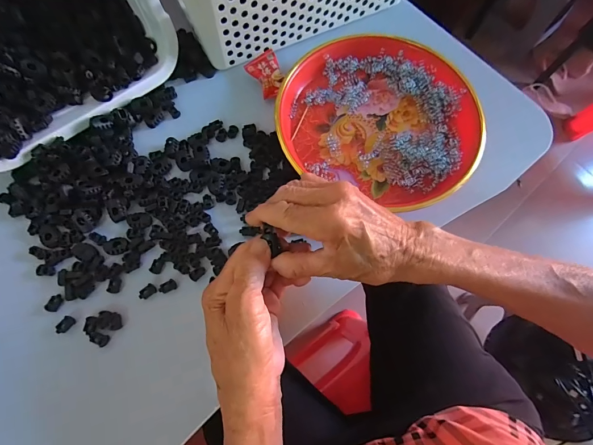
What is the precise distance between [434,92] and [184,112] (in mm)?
289

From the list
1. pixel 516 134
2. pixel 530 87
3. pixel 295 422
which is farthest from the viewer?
pixel 530 87

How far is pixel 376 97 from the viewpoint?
38.3 centimetres

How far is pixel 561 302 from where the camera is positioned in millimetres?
242

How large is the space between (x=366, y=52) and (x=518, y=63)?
1370 mm

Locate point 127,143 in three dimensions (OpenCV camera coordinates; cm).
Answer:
(-18.5, -8.7, 35.1)

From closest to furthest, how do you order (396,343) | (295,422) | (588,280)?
(588,280) → (295,422) → (396,343)

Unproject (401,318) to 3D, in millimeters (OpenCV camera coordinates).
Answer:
(161, 147, 491)

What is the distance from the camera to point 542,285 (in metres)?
0.241

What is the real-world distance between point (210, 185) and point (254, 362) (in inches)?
7.51

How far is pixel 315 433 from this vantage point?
0.439 meters

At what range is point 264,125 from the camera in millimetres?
365

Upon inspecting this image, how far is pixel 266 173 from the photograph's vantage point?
0.346m

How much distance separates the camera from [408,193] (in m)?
0.342

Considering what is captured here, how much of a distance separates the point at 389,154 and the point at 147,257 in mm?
273

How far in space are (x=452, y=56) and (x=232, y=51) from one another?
0.273 metres

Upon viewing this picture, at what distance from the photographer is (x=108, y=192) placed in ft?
1.051

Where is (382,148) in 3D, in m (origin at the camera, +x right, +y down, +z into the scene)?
(0.095, -0.082, 0.356)

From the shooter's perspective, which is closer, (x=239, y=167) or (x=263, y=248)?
(x=263, y=248)

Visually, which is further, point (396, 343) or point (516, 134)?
point (396, 343)

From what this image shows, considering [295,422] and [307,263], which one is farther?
[295,422]

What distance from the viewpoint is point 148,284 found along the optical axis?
301 millimetres

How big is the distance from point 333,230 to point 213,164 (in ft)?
0.588
